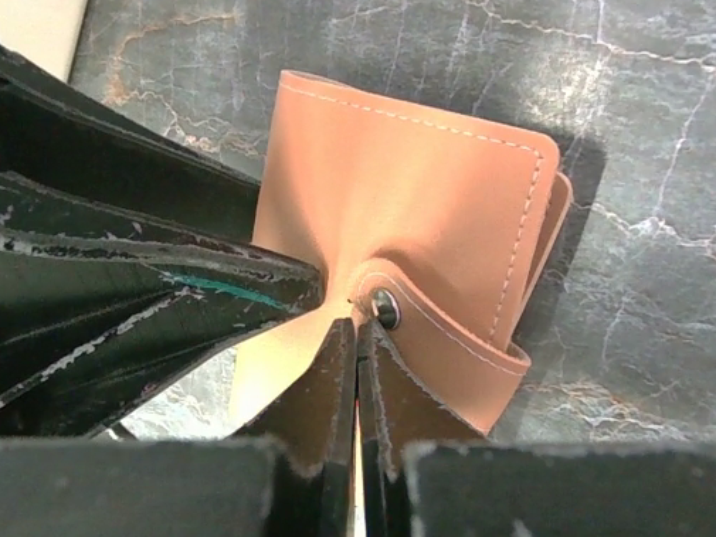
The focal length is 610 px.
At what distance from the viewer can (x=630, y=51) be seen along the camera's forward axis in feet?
0.39

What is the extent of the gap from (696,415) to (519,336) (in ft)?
0.13

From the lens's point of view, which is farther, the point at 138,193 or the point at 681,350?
the point at 138,193

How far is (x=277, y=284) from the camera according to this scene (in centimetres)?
14.6

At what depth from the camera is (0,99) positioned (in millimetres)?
127

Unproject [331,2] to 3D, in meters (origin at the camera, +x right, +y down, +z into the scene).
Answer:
(-0.007, -0.070, 0.159)

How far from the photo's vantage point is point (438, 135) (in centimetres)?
13.1

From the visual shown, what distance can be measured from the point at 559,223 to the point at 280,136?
7.1cm

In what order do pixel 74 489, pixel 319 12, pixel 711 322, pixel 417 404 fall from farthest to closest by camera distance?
pixel 319 12 > pixel 711 322 > pixel 417 404 > pixel 74 489

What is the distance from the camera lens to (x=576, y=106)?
0.13 metres

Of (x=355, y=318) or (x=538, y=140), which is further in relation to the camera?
(x=355, y=318)

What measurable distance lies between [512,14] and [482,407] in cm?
8.7

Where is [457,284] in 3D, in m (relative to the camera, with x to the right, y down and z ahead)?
(0.022, 0.003, 0.136)

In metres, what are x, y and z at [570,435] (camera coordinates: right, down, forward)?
(0.049, 0.038, 0.140)

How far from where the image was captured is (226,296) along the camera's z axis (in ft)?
0.47

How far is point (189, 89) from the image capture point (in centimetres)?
20.0

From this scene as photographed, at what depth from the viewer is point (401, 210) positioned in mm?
139

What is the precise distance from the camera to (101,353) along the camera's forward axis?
137mm

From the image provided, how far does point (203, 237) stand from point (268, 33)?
0.07m

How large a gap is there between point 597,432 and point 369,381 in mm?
64

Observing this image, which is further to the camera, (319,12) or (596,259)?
(319,12)

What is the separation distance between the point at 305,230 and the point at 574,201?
0.214ft

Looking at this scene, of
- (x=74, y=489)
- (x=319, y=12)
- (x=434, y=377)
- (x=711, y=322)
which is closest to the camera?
(x=74, y=489)
